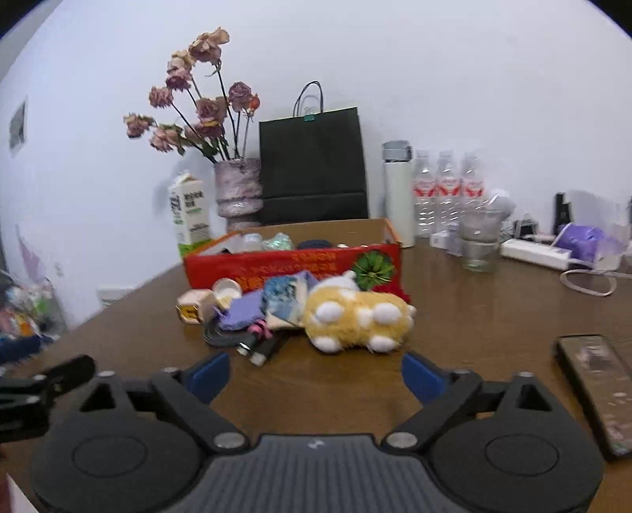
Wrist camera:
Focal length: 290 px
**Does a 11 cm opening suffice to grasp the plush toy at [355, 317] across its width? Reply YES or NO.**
YES.

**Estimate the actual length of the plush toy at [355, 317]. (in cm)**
Looks like 10.0 cm.

